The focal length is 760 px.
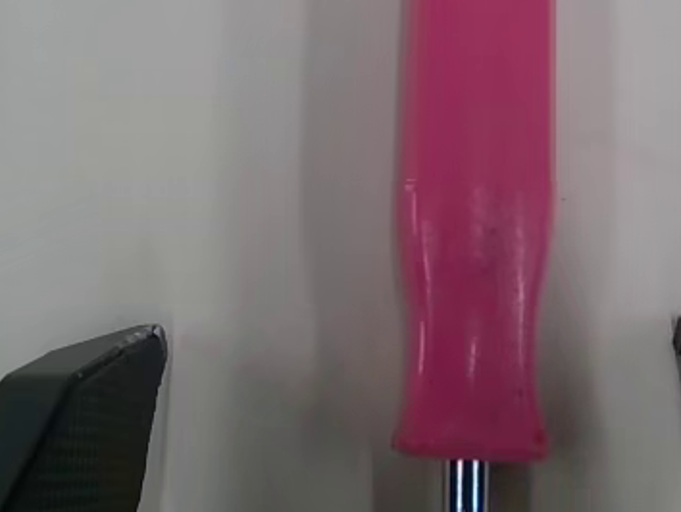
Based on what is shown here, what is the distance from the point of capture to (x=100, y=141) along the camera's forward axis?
0.117 meters

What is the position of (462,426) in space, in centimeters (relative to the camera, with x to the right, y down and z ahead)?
(1.4, 2.0, 8.8)

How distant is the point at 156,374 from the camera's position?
0.307ft

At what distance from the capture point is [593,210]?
108mm

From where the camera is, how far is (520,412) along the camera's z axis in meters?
0.088

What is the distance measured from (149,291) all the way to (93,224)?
1.4 cm

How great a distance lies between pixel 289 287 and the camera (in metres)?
0.110

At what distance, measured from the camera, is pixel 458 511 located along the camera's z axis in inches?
3.69

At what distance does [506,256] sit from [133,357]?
0.046 metres

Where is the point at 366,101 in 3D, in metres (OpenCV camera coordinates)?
(0.004, -0.024, 0.117)

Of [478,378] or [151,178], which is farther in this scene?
[151,178]

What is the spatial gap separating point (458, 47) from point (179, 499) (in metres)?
0.071

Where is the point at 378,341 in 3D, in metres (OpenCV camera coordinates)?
(0.005, 0.012, 0.107)

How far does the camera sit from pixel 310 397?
4.16 inches

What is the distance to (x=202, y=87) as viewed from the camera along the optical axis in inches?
4.69

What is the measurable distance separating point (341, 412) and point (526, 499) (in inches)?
1.08

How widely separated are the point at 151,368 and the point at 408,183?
1.56 inches

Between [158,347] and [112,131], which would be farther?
[112,131]

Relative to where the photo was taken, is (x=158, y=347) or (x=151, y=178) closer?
(x=158, y=347)

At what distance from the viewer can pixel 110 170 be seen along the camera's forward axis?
0.380 feet

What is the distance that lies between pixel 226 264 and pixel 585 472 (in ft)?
0.190
